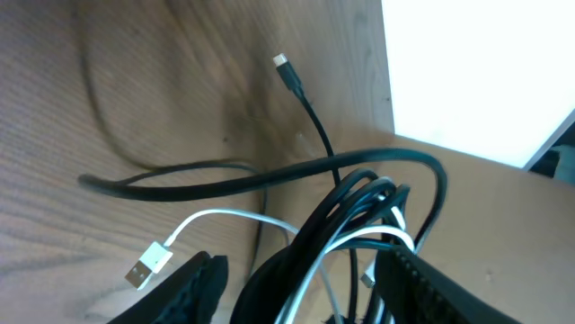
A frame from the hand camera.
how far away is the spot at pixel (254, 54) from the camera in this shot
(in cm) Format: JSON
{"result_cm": 31.0}
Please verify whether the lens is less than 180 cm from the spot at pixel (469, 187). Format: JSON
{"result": true}
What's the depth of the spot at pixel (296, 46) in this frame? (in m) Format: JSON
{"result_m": 0.366}
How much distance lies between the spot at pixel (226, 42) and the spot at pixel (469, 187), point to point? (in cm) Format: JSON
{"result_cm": 74.6}
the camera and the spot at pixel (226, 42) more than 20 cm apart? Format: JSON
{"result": true}
